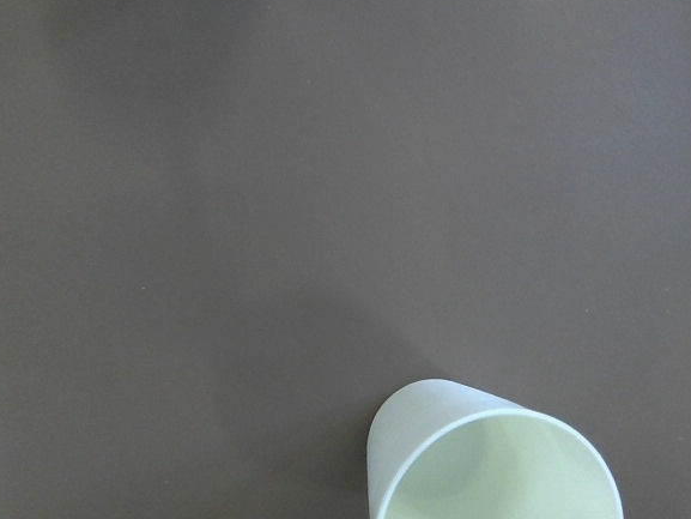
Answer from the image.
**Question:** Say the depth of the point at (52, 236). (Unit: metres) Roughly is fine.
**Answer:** 0.23 metres

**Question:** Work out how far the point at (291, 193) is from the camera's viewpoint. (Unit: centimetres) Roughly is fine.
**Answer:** 24 centimetres

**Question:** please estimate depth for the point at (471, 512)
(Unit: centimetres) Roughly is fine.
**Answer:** 24 centimetres

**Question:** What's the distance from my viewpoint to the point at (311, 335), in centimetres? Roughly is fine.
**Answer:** 24 centimetres

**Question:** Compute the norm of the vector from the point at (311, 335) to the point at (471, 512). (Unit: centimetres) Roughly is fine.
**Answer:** 10 centimetres

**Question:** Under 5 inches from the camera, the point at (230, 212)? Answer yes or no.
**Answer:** no

